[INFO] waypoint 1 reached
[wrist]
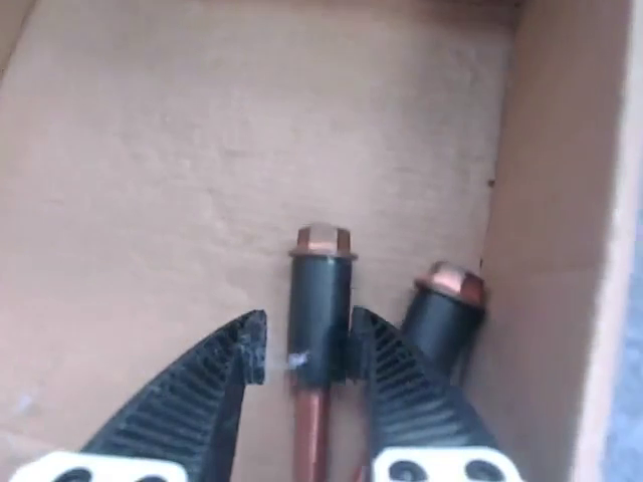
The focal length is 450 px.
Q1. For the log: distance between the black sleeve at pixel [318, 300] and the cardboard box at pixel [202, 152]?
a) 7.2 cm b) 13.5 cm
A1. a

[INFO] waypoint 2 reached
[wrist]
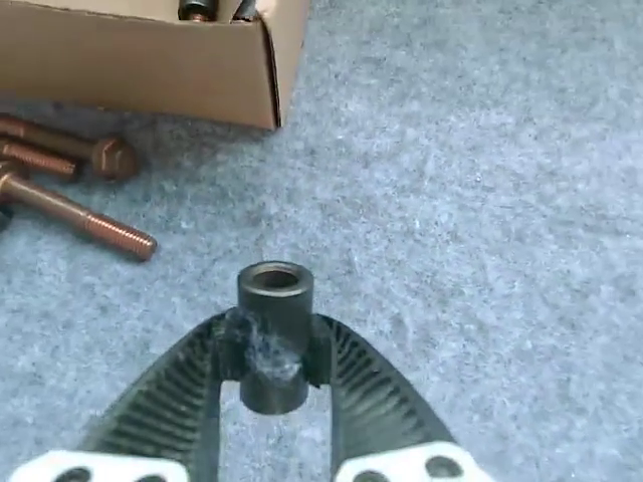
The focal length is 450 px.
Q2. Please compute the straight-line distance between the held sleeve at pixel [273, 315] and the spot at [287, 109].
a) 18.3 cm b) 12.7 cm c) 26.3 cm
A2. b

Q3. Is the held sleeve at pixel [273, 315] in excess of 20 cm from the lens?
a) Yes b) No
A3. b

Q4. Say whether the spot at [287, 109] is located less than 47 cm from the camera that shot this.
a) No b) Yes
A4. b

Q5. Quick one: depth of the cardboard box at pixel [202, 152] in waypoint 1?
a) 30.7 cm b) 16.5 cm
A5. b

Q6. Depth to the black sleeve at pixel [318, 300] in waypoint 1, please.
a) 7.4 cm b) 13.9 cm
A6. b

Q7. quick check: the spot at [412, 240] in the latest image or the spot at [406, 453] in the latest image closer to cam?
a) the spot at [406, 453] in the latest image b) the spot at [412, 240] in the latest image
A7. a

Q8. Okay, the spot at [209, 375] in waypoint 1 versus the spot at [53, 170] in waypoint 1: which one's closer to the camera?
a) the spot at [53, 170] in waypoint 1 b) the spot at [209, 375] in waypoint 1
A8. b

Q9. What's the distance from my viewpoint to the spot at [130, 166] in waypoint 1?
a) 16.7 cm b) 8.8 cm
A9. a

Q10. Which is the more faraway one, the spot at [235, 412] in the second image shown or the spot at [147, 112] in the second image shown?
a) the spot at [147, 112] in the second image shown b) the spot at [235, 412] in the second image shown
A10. a

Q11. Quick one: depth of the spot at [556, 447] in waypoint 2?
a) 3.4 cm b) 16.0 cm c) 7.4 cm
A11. b

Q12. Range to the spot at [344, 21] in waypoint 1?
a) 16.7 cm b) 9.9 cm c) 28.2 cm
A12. a

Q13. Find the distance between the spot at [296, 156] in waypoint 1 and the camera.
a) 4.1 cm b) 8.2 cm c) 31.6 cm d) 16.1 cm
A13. d

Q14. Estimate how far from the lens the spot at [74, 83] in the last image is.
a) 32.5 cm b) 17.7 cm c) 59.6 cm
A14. b

